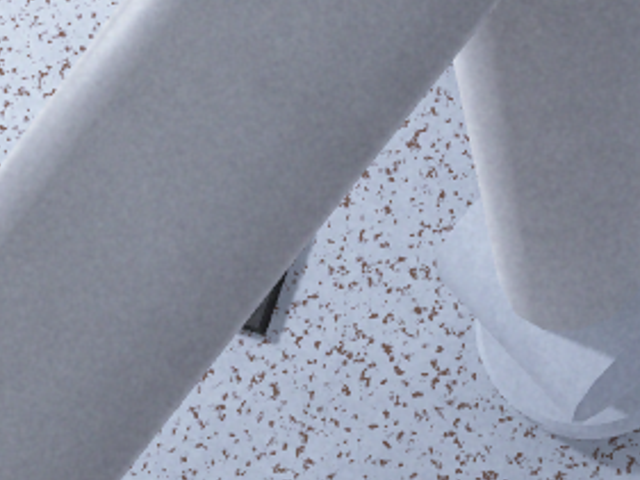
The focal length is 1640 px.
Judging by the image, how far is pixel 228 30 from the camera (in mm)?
431

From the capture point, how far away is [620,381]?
35.46 inches

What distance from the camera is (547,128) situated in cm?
60.4

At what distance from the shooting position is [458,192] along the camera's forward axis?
1077 millimetres

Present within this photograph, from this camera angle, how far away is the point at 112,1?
3.851 ft
